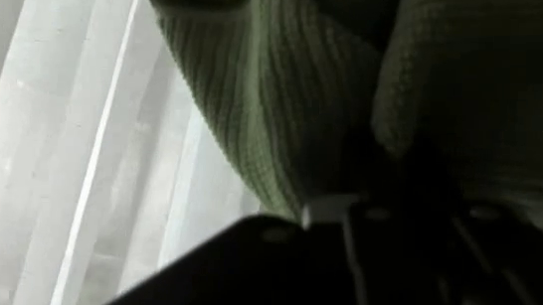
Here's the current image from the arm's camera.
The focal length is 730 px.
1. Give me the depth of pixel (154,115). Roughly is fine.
75 cm
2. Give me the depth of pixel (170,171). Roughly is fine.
76 cm
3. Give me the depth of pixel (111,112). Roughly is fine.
72 cm
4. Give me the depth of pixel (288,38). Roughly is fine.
16 cm
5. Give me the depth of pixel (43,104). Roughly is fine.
69 cm
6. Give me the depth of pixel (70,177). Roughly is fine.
71 cm
